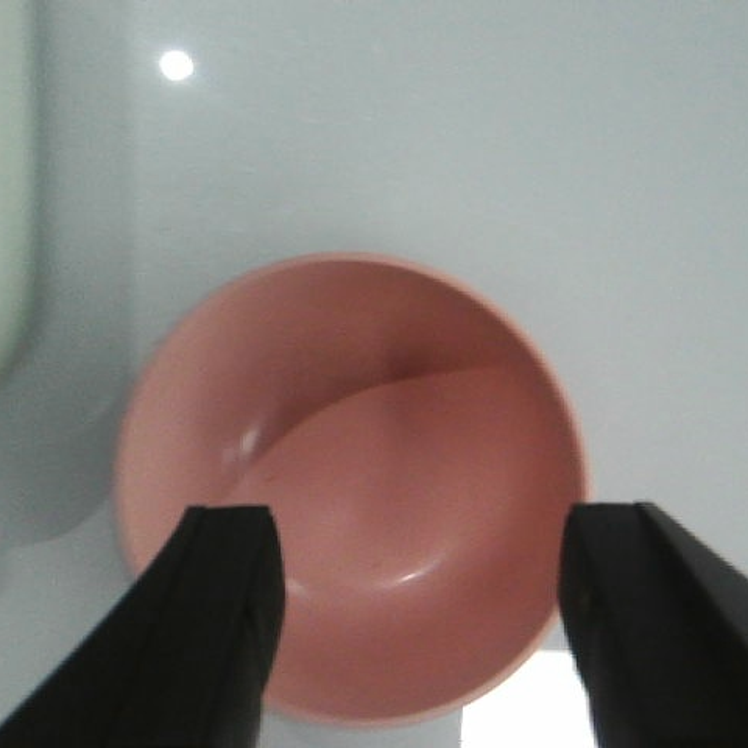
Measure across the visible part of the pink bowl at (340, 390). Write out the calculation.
Physical size: about 13.1 cm
Opposite edges: (192, 314), (527, 653)
Apparent size = sqrt((527 - 192)^2 + (653 - 314)^2) = 477 px
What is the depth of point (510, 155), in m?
0.28
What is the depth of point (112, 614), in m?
0.08
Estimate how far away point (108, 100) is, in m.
0.28
